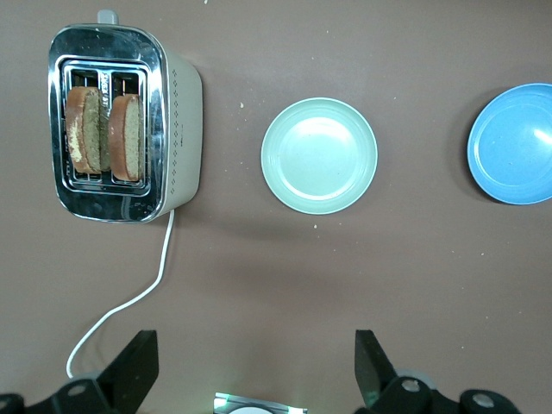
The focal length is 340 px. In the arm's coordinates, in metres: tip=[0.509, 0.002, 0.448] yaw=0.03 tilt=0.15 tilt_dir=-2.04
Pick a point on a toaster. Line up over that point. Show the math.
Toaster: at (106, 55)
Where the gripper would land: (290, 191)
Error right in the picture ~ -0.216 m
Error up in the picture ~ 0.198 m
Picture right, in the arm's axes = (cos(yaw), sin(yaw)) = (cos(0.03), sin(0.03)) = (1.000, 0.030)
Picture up, in the arm's axes = (-sin(yaw), cos(yaw)) = (-0.030, 1.000)
Move = error right * picture right + error up * picture up = -0.216 * (1.000, 0.030) + 0.198 * (-0.030, 1.000) = (-0.222, 0.192) m
Goal = tip + move = (0.509, 0.002) + (-0.222, 0.192) = (0.287, 0.194) m
Distance to move = sqrt((-0.222)**2 + 0.192**2) = 0.294 m
Lined up to begin with (within 0.02 m)? 0.294 >= 0.02, so no
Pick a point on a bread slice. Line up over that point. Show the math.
Bread slice: at (125, 116)
Where the gripper would land: (290, 191)
Error right in the picture ~ -0.181 m
Error up in the picture ~ 0.122 m
Picture right, in the arm's axes = (cos(yaw), sin(yaw)) = (cos(0.03), sin(0.03)) = (1.000, 0.030)
Picture up, in the arm's axes = (-sin(yaw), cos(yaw)) = (-0.030, 1.000)
Move = error right * picture right + error up * picture up = -0.181 * (1.000, 0.030) + 0.122 * (-0.030, 1.000) = (-0.185, 0.117) m
Goal = tip + move = (0.509, 0.002) + (-0.185, 0.117) = (0.324, 0.119) m
Distance to move = sqrt((-0.185)**2 + 0.117**2) = 0.219 m
Lined up to begin with (within 0.02 m)? 0.219 >= 0.02, so no
